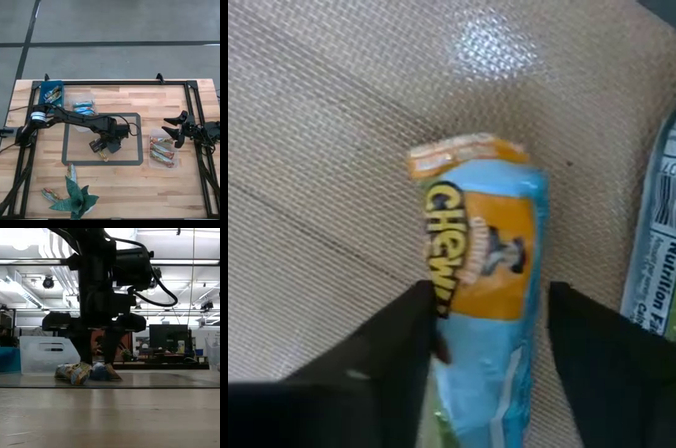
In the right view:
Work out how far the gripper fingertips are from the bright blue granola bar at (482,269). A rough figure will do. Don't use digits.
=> two centimetres
